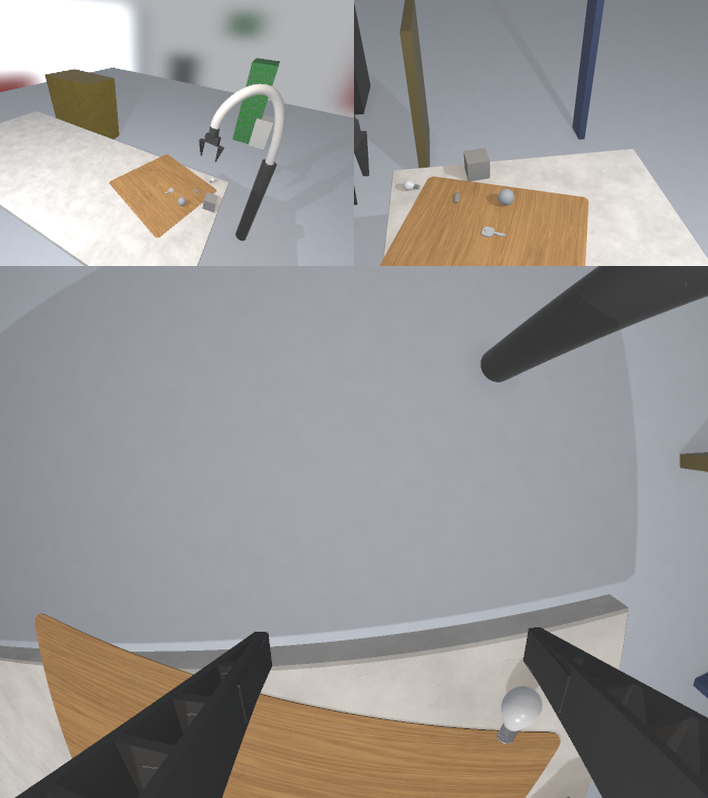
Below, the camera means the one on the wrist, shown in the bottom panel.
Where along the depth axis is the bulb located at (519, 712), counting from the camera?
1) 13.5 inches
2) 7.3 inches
2) 7.3 inches
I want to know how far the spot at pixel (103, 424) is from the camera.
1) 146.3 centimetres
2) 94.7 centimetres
2) 94.7 centimetres
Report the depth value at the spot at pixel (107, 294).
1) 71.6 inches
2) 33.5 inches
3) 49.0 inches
2) 33.5 inches
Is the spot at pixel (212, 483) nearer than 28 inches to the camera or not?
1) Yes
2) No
2) No
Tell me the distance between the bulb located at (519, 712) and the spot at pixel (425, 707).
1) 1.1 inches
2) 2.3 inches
2) 2.3 inches
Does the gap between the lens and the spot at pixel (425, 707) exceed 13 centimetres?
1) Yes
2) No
1) Yes
